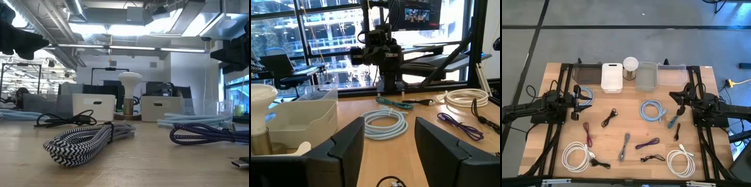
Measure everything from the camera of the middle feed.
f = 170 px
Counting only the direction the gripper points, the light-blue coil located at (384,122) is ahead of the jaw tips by 36.7 centimeters.
